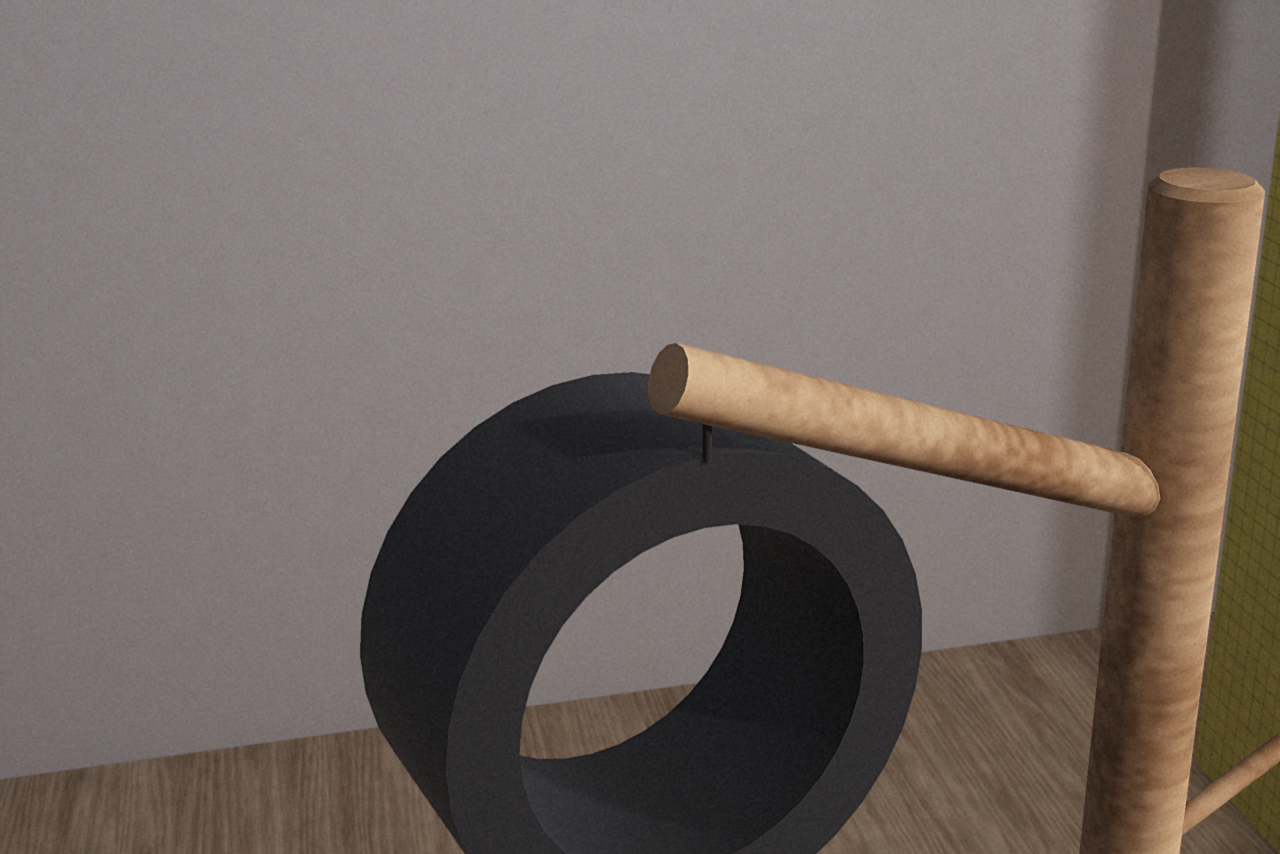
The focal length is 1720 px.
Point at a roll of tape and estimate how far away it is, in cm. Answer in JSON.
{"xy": [557, 537], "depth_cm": 30.4}
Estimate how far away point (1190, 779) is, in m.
2.576
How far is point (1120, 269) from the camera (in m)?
2.753
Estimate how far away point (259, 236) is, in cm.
240.3
